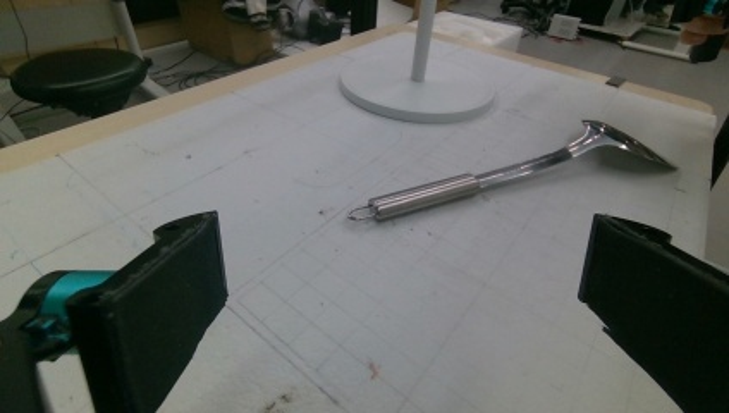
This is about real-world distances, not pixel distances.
the spot at 67,59 / the spot at 475,131 distance ... 1194 millimeters
the spot at 76,38 camera depth ... 1614 millimeters
the spot at 569,233 z-depth ... 305 millimeters
